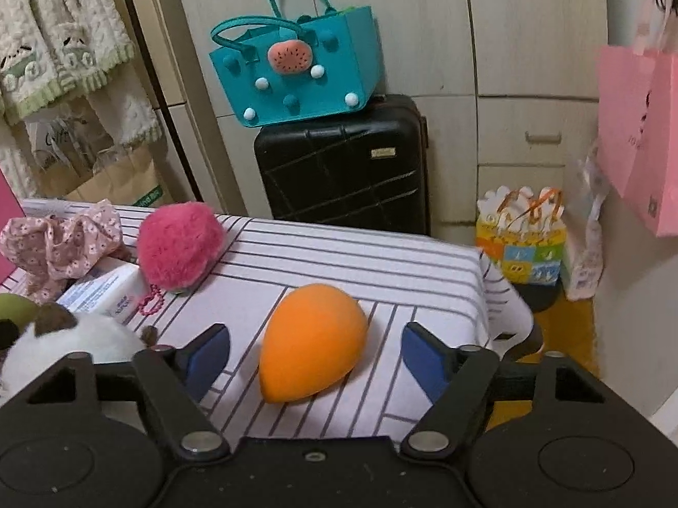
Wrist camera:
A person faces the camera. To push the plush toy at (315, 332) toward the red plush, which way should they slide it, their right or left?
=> right
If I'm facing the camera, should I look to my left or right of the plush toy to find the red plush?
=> right
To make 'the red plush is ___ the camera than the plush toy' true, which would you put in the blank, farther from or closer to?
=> farther from
